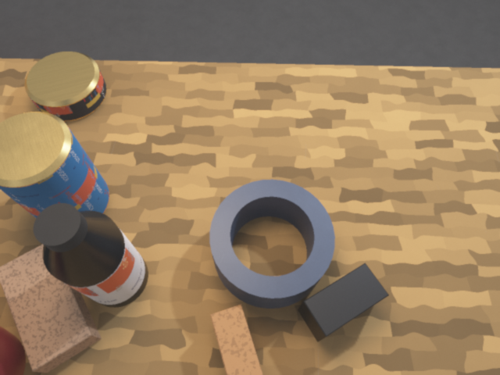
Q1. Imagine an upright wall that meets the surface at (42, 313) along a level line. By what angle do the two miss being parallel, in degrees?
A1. 90 degrees

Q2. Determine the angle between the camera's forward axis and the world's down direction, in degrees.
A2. 27 degrees

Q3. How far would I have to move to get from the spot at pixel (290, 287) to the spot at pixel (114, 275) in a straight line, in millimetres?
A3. 142 mm

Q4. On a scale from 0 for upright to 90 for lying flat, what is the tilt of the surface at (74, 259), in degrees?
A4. 29 degrees

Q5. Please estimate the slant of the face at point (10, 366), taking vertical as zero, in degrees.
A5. 6 degrees

